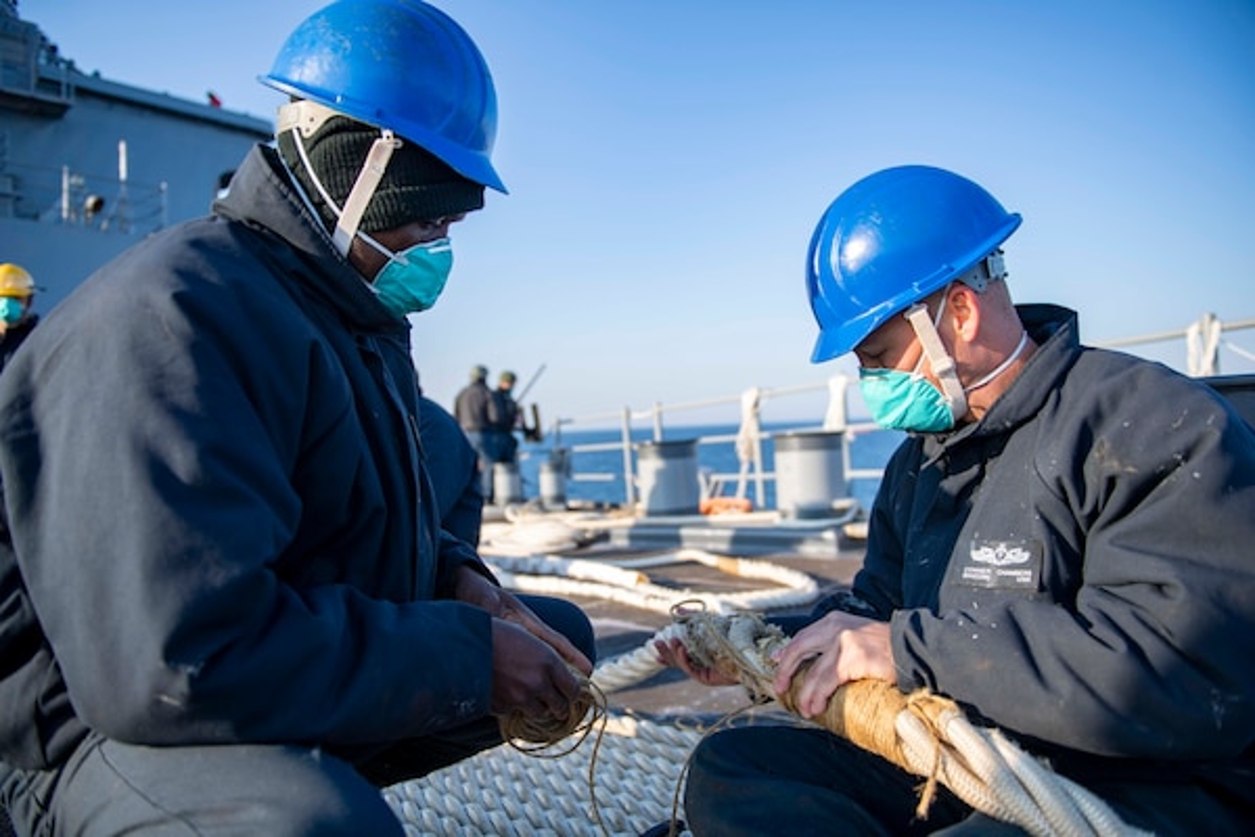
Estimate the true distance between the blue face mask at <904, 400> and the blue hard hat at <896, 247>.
approx 0.19 meters
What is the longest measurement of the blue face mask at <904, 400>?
It comes to about 0.13 meters.
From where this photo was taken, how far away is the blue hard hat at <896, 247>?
I'd say 1.59 meters.
